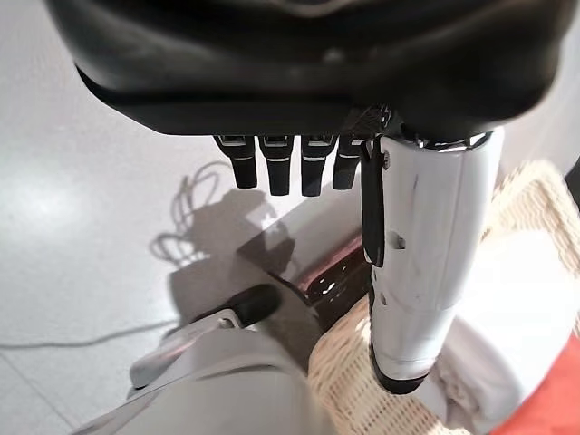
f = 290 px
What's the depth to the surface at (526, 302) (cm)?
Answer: 25.4 cm
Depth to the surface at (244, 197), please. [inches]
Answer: 22.5 in
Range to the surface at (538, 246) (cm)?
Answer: 27.9 cm
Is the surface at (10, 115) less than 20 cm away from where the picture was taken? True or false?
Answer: false
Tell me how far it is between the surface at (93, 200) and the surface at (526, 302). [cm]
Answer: 62.7 cm
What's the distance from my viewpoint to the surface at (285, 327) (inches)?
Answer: 22.2 in
